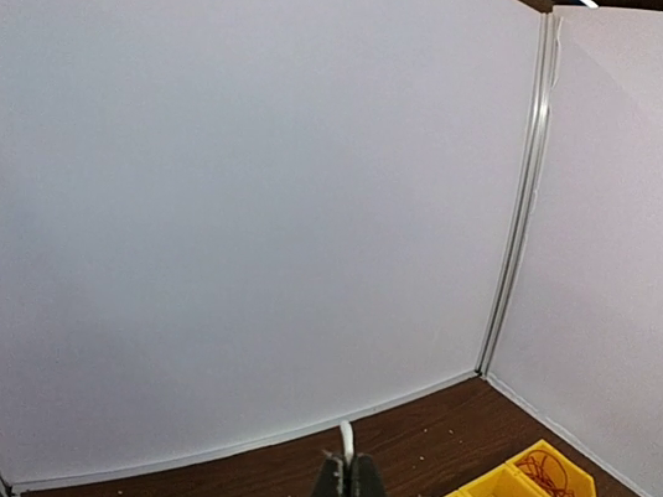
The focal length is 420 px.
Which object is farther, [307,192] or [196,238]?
[307,192]

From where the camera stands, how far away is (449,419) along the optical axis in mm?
875

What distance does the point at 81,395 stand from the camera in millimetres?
584

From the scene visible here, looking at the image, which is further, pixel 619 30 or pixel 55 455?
pixel 619 30

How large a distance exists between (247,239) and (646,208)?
764 mm

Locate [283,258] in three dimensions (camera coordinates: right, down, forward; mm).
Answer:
(-80, 16, 690)

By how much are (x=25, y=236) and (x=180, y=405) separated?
39.5 centimetres

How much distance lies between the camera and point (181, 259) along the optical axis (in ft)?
1.99

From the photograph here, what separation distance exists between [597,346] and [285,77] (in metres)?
0.84

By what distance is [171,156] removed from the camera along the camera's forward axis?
0.55m

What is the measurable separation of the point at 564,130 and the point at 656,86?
24.7 centimetres

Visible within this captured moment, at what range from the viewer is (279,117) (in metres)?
0.61

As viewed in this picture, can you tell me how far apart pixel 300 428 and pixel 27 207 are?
0.67 m

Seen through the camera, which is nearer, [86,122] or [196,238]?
[86,122]

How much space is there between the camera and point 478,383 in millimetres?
1008

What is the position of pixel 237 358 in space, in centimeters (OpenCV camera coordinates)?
(-16.7, 19.4, 70.9)

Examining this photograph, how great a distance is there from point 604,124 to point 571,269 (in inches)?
13.13

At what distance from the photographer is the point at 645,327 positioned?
2.238 feet

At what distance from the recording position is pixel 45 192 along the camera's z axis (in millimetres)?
477

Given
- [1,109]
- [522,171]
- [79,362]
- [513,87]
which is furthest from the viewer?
[522,171]

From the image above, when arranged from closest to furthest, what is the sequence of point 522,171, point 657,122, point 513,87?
point 657,122
point 513,87
point 522,171

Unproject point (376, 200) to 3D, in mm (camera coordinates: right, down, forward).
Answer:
(80, -87, 742)

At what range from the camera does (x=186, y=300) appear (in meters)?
0.63
